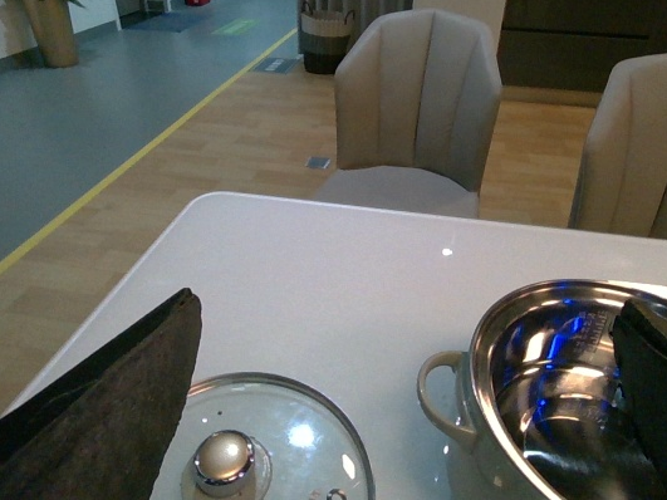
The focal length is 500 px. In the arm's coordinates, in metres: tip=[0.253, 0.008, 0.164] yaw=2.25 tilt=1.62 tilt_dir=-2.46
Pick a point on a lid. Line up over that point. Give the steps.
Lid: at (274, 426)
Going straight down, the gripper lands: below the image
Gap right in the image: about -0.079 m
Gap up in the image: about 0.240 m
Image right, in the arm's axes = (cos(yaw), sin(yaw)) = (cos(2.25), sin(2.25)) = (-0.628, 0.778)
Image up, in the arm's axes = (-sin(yaw), cos(yaw)) = (-0.778, -0.628)
Move = gap right * image right + gap up * image up = -0.079 * (-0.628, 0.778) + 0.240 * (-0.778, -0.628) = (-0.137, -0.212) m
Goal = tip + move = (0.253, 0.008) + (-0.137, -0.212) = (0.116, -0.204) m
Length of the move = sqrt((-0.137)^2 + (-0.212)^2) = 0.252 m
Lined up already (within 0.02 m)? 0.252 >= 0.02, so no
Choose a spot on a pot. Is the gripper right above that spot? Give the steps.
Pot: at (511, 337)
Going straight down, the gripper lands: below the image
Gap right in the image: about 0.124 m
Gap up in the image: about 0.237 m
Image right, in the arm's axes = (cos(yaw), sin(yaw)) = (cos(2.25), sin(2.25)) = (-0.628, 0.778)
Image up, in the arm's axes = (-sin(yaw), cos(yaw)) = (-0.778, -0.628)
Move = gap right * image right + gap up * image up = 0.124 * (-0.628, 0.778) + 0.237 * (-0.778, -0.628) = (-0.262, -0.052) m
Goal = tip + move = (0.253, 0.008) + (-0.262, -0.052) = (-0.009, -0.044) m
Length of the move = sqrt((-0.262)^2 + (-0.052)^2) = 0.267 m
Lined up (within 0.02 m)? 0.267 >= 0.02, so no
